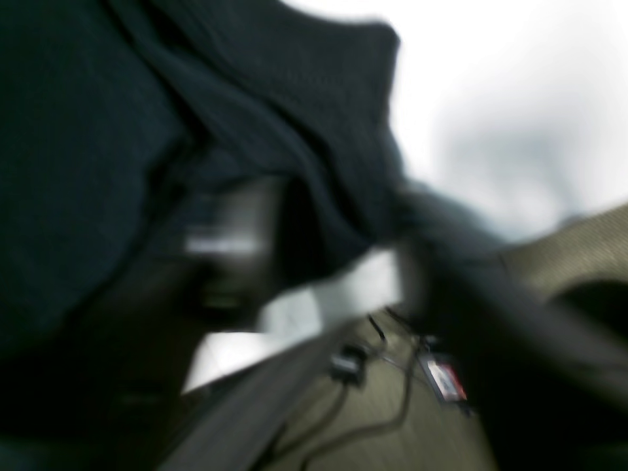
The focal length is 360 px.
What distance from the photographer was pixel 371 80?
100 mm

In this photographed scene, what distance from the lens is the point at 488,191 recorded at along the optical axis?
0.331 feet

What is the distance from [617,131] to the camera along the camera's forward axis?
85 millimetres

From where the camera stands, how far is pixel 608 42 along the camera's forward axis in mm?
82

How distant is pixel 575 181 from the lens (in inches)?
3.61

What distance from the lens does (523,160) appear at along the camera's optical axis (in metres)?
0.096

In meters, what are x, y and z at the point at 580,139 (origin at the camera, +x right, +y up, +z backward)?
(0.069, 0.025, -0.089)

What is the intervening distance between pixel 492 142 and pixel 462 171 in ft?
0.035

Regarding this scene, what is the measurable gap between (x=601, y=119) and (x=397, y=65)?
2.13 inches

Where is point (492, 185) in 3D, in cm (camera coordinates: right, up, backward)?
(5.1, 1.4, -10.0)

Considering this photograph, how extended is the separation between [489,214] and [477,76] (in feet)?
0.125

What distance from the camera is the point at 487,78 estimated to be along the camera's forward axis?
0.309 feet

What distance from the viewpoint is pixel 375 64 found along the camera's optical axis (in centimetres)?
10.0

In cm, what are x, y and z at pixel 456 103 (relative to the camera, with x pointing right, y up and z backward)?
(4.0, 3.7, -9.9)

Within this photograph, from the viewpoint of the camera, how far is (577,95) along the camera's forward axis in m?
0.087

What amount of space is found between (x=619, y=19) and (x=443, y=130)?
4.5cm

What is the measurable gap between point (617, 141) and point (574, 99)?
15 mm

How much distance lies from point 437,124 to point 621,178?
4.8 centimetres
